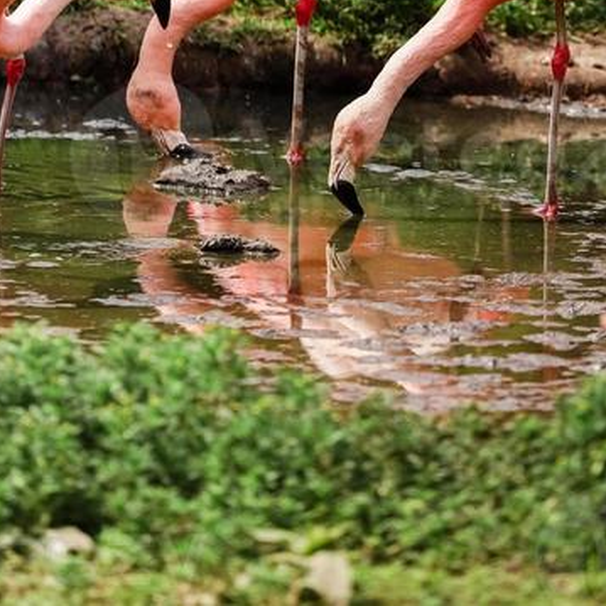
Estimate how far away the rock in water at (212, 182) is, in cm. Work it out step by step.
Edge pixels: (161, 167), (267, 194)
Real span: about 23.9 cm
Span in the image = sqrt((267 - 161)^2 + (194 - 167)^2) = 109 px
Focal length: about 5300 px
Distance = focal length * real span / span in the image = 5300 * 23.9 / 109 = 1162.1 cm
